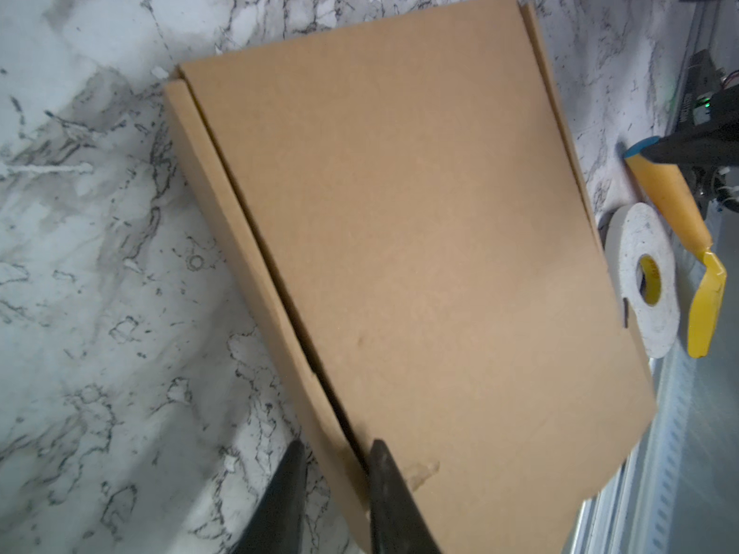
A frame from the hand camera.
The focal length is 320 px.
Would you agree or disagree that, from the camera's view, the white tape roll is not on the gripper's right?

disagree

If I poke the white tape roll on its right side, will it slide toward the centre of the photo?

yes

